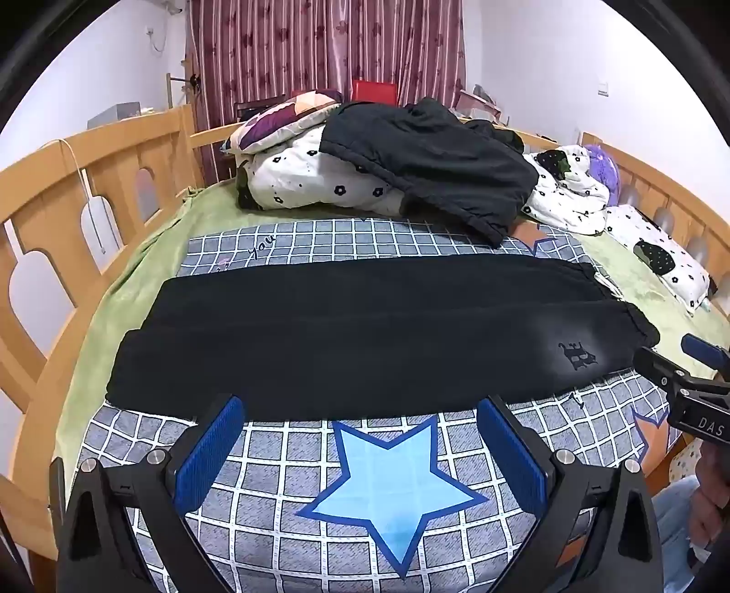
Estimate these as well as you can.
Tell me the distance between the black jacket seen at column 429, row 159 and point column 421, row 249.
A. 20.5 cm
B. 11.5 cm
A.
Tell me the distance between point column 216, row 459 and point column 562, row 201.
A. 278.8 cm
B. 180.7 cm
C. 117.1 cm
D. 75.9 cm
C.
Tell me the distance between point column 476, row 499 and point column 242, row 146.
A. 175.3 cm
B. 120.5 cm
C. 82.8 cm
C.
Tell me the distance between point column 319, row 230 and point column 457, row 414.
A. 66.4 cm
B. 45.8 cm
B.
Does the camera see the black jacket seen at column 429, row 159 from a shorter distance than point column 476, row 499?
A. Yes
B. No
B.
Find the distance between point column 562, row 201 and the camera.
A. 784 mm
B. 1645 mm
A.
